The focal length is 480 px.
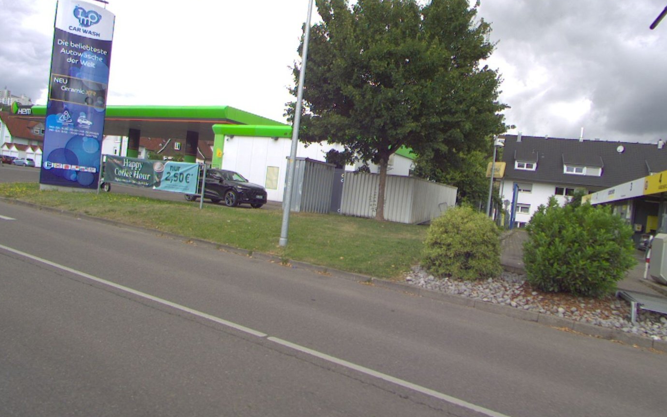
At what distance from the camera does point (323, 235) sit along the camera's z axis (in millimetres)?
12502

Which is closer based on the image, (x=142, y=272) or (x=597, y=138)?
(x=142, y=272)

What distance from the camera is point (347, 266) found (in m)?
9.66

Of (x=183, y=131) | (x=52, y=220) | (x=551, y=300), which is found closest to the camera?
(x=551, y=300)

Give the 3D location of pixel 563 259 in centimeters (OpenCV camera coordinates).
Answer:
(376, 80, 769)

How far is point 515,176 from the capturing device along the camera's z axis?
6087 centimetres

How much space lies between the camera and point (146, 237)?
469 inches

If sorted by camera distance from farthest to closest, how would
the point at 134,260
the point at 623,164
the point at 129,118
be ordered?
1. the point at 623,164
2. the point at 129,118
3. the point at 134,260

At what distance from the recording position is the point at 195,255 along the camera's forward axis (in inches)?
395

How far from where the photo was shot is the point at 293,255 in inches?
408

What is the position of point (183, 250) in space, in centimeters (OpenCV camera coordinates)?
(-328, 88, 1052)

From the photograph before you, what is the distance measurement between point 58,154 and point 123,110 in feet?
54.6

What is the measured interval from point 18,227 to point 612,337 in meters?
12.4

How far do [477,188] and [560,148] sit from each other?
45353 mm

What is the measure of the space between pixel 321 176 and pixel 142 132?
29.1 meters

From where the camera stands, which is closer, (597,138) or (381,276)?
(381,276)

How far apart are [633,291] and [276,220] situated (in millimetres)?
9359

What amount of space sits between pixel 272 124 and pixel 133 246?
75.9ft

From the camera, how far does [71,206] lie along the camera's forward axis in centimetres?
1576

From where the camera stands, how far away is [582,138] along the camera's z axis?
63.6 metres

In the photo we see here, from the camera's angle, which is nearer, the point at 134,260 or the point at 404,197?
the point at 134,260

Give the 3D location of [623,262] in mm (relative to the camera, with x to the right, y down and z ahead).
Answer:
(4673, 831, 7540)

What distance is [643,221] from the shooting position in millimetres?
25324
